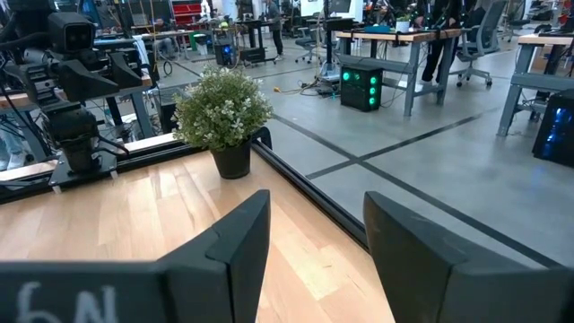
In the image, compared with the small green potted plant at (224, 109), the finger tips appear lower.
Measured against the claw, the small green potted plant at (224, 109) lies left.
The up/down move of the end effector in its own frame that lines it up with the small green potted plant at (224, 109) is 38 mm down.
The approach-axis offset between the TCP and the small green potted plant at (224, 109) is 410 mm.
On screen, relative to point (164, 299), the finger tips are higher.
